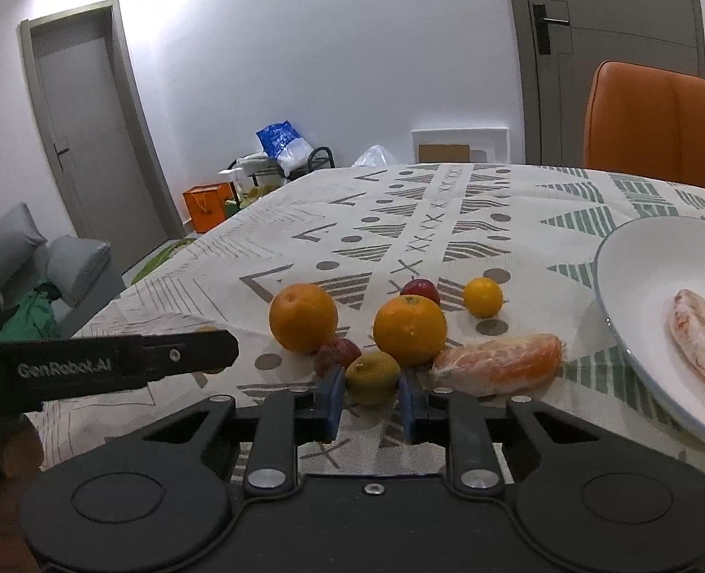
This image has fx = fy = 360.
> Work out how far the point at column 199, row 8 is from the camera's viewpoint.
Roughly 64.2 in from the viewpoint.
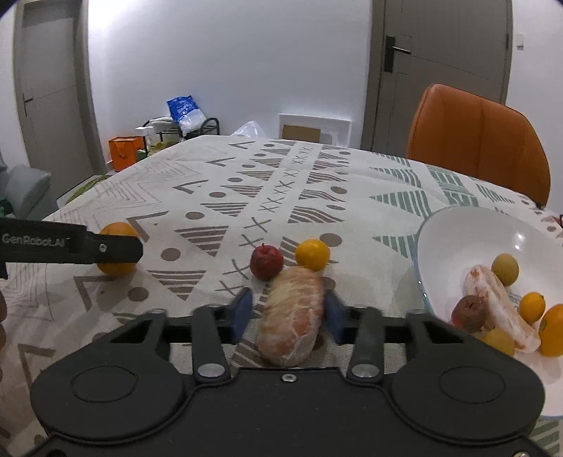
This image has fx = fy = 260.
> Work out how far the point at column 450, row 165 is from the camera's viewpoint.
Roughly 21.8 in from the viewpoint.
